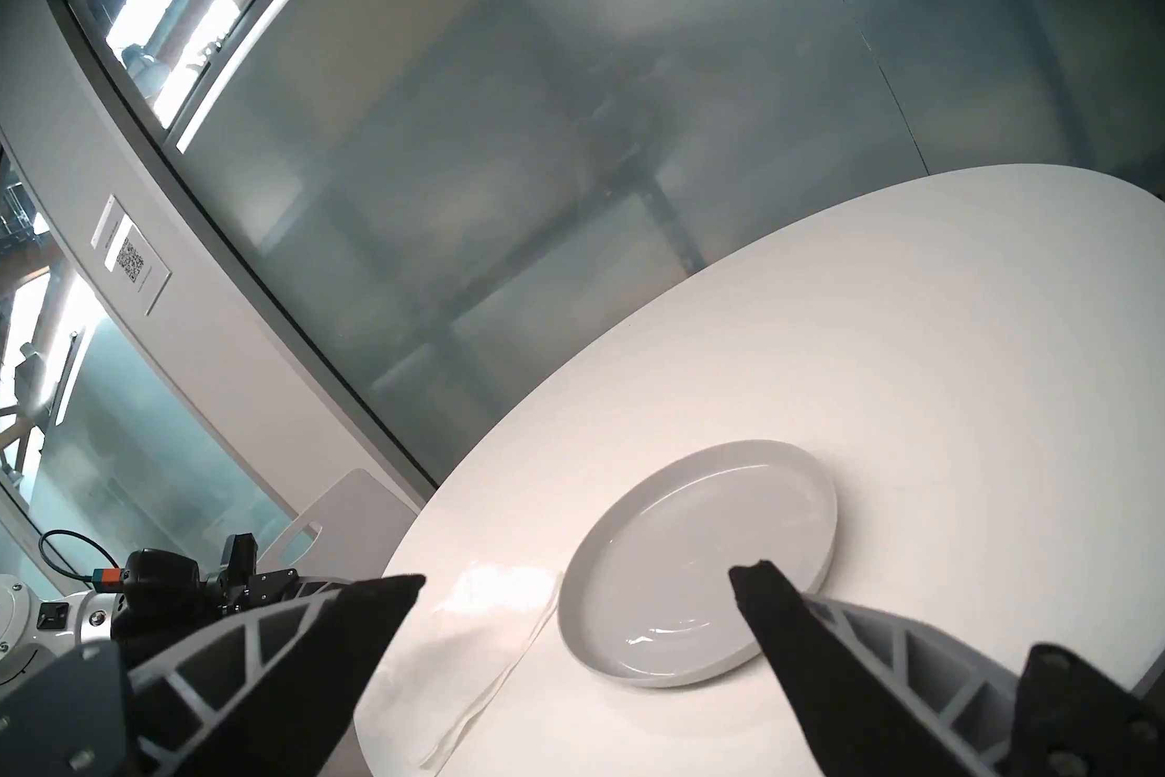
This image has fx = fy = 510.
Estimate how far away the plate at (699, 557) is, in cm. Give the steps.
True size ≈ 18.1 cm
Edges: (598, 674), (804, 451)
Apparent size = √((804 - 598)² + (674 - 451)²) = 304 px
Distance from the camera = focal length × true size / apparent size = 510 × 18.1 / 304 = 30.4 cm
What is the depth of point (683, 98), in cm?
82.4
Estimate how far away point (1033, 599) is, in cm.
16.9
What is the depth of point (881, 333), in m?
0.38
